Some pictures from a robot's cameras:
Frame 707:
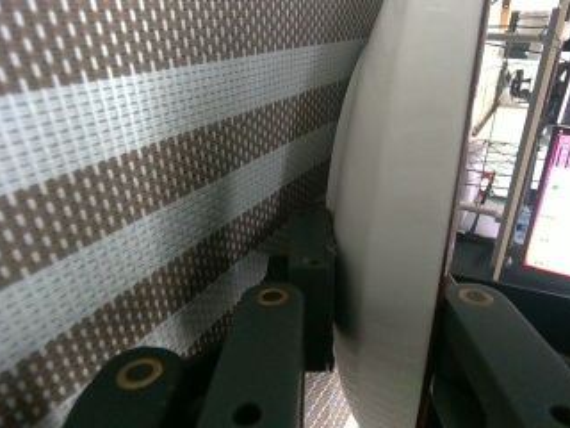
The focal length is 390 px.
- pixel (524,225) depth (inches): 60
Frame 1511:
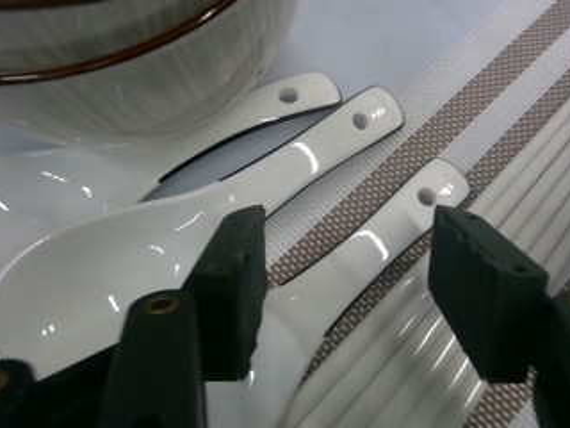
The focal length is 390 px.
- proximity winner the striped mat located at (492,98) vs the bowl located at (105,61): bowl
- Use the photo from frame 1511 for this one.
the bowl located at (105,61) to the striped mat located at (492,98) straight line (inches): 5
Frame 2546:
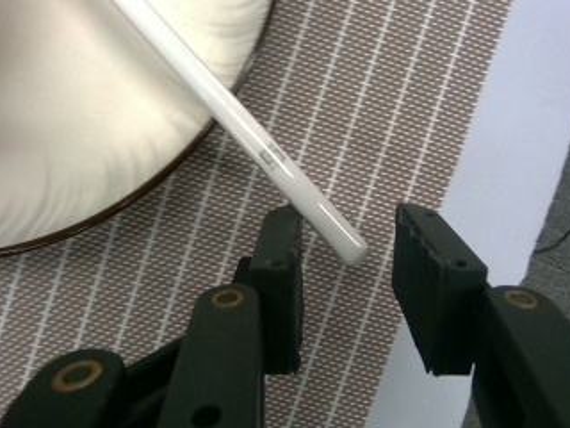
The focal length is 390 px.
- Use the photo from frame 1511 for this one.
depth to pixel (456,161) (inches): 5
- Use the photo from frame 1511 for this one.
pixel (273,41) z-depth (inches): 4
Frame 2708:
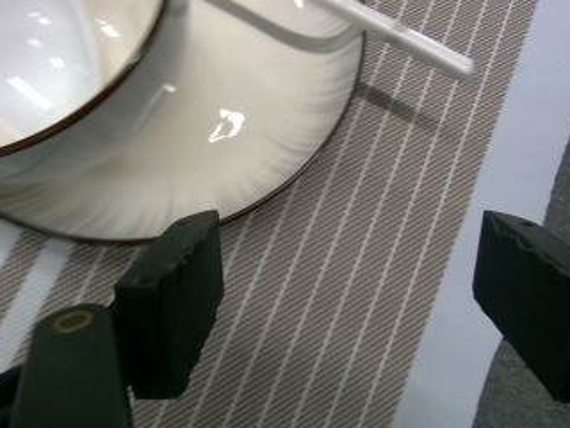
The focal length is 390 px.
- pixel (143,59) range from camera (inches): 4
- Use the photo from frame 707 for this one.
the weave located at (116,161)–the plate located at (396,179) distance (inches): 2
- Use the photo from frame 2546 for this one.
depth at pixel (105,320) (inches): 5
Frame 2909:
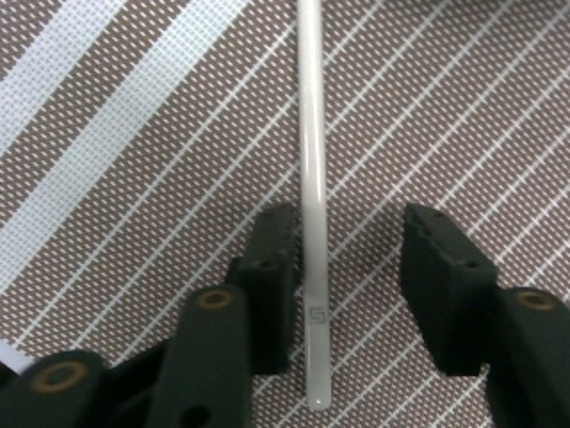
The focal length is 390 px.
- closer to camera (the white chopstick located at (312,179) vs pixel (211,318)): pixel (211,318)
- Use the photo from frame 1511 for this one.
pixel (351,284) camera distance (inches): 4
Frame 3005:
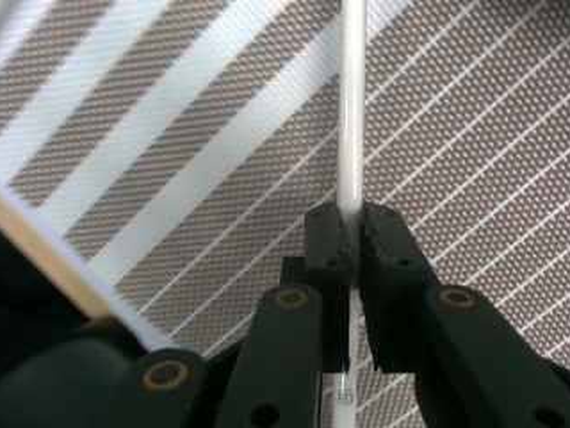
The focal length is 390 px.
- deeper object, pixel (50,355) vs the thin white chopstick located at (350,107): pixel (50,355)
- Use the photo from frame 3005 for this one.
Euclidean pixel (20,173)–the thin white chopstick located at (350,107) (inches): 4
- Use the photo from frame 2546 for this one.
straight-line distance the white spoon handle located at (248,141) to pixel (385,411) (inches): 4
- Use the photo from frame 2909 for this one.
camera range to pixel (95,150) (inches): 4
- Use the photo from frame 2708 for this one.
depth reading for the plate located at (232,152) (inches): 7
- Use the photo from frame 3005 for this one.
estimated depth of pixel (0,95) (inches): 5
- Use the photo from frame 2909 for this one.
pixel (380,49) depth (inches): 4
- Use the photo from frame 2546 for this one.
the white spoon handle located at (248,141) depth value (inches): 3
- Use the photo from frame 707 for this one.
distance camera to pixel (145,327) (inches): 3
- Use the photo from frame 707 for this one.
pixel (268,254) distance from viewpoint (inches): 3
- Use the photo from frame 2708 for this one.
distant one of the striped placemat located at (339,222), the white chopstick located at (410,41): striped placemat
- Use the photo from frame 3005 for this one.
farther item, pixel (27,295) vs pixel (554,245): pixel (27,295)
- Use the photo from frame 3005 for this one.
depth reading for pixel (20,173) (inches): 5
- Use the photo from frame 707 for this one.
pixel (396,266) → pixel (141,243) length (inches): 2
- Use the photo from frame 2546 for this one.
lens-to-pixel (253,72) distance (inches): 5
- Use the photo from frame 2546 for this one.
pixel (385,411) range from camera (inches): 5
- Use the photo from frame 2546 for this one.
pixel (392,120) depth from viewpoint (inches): 5
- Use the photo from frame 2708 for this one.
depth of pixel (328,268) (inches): 7
